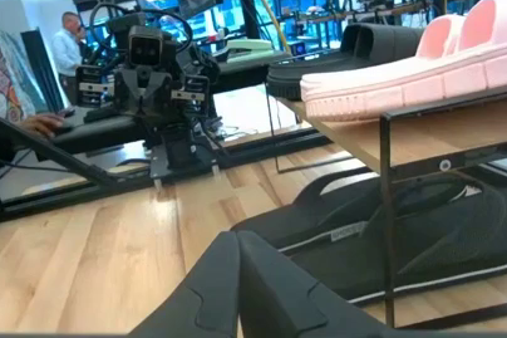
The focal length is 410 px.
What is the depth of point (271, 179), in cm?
67.0
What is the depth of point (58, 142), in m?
1.029
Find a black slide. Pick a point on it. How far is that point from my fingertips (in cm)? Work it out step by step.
Where the fingertips would meet: pixel (242, 244), depth ≈ 10.9 cm
Black slide: pixel (377, 44), depth ≈ 46.7 cm
Forward = object depth - fingertip depth = 46.7 - 10.9 = 35.8 cm
Right of the fingertips ≈ 19.0 cm
Down from the fingertips ≈ -16.9 cm
Total distance = sqrt(forward^2 + right^2 + down^2) = sqrt(35.8^2 + 19.0^2 + (-16.9)^2) = 43.9 cm
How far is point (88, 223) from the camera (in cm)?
65.9
